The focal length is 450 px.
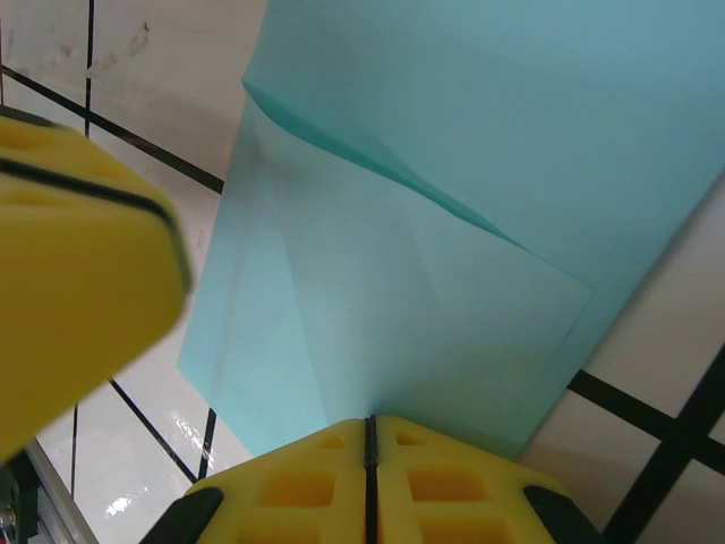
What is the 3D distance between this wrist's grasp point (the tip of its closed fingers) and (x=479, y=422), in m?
0.024

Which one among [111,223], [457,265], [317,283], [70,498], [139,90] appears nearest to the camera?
[111,223]

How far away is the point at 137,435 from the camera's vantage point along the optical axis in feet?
0.578

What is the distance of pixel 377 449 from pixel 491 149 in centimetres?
5.3

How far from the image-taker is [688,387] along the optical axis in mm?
61

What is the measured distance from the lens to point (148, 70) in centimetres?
13.6

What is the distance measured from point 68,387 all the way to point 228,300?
7.7 centimetres

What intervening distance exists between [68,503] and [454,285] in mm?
269

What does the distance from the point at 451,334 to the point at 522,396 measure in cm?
1.6

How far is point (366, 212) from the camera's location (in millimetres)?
92

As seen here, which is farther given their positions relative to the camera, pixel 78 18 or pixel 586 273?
pixel 78 18

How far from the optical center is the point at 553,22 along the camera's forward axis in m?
0.066

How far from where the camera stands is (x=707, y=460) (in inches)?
2.41

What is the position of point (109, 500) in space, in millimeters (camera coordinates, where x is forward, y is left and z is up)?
(204, 117, -103)

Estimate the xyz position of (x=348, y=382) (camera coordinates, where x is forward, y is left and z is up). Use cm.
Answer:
(10.1, 0.3, -2.4)

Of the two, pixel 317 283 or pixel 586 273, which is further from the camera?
pixel 317 283

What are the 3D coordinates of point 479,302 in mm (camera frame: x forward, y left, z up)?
(79, -21, -4)

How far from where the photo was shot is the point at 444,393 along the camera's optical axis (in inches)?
3.38

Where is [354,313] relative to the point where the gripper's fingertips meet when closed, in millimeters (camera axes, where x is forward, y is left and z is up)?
(4, 4, 26)

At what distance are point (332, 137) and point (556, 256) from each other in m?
0.052

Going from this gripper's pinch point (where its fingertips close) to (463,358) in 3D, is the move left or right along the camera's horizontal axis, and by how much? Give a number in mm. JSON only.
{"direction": "right", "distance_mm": 17}

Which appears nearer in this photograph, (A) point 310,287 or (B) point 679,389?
(B) point 679,389

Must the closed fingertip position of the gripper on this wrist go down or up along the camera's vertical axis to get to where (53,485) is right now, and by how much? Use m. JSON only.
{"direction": "down", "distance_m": 0.087}

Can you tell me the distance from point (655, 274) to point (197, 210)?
0.371 ft

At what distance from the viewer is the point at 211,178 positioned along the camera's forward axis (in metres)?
0.124

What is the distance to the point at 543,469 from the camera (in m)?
0.076

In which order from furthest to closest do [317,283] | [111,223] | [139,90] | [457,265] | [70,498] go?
[70,498] → [139,90] → [317,283] → [457,265] → [111,223]
